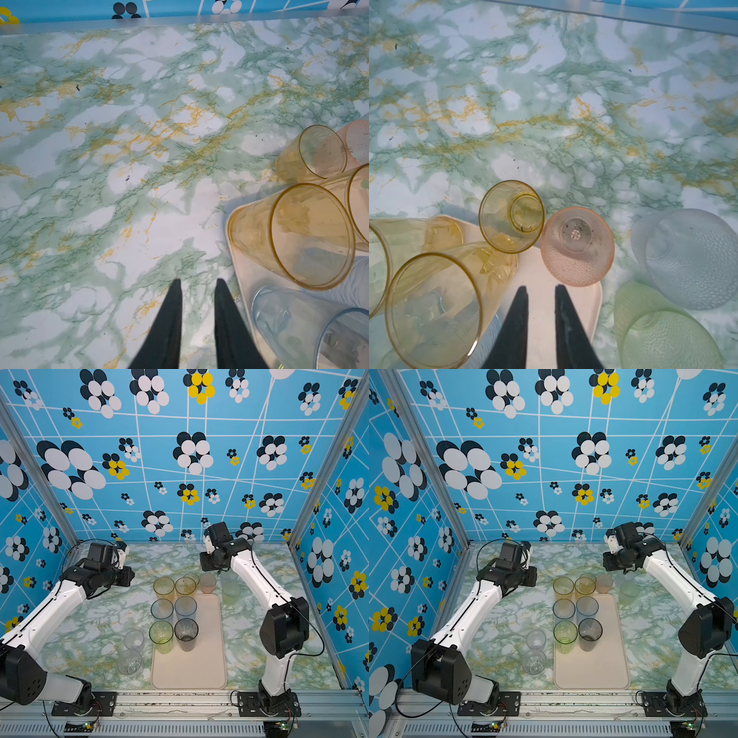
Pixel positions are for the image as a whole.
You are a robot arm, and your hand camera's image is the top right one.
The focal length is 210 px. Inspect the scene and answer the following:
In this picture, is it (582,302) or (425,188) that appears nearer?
(582,302)

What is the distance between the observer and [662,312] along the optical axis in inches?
7.08

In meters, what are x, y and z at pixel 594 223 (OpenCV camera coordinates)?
(0.040, 0.036, 0.209)

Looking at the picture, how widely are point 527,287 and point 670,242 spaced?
19.1 centimetres

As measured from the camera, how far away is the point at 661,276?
18.2 centimetres

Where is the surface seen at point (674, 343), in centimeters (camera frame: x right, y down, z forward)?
(9.6, 12.1, 17.7)

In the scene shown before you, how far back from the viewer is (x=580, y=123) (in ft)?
0.980

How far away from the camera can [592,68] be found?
30.3 centimetres

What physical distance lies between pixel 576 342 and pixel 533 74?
1.058 feet

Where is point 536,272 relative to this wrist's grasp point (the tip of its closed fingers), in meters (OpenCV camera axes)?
(-0.017, 0.067, 0.192)

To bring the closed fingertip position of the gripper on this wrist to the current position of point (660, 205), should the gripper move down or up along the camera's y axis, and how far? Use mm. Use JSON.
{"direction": "up", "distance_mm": 22}

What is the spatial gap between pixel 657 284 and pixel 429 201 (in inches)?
12.44

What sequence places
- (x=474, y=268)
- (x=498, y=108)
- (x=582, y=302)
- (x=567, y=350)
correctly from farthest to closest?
(x=498, y=108) → (x=582, y=302) → (x=474, y=268) → (x=567, y=350)

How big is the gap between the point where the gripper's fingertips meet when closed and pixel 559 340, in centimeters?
2.1

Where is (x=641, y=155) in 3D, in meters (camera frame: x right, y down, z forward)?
(0.118, -0.038, 0.287)

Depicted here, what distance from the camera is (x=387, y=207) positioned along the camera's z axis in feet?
1.056

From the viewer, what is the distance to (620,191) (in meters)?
0.286

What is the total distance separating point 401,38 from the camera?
1.127 ft

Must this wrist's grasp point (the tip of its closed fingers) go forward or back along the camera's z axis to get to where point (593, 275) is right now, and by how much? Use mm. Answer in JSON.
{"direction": "forward", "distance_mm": 111}

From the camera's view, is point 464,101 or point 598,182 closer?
point 598,182

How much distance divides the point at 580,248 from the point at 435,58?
14.49 inches

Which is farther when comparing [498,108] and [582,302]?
[498,108]

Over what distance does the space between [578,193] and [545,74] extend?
176mm

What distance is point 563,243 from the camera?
0.695 feet

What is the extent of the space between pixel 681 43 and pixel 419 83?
15.98 inches

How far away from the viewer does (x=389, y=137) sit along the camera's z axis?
1.086ft

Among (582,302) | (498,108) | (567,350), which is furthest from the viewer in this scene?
(498,108)
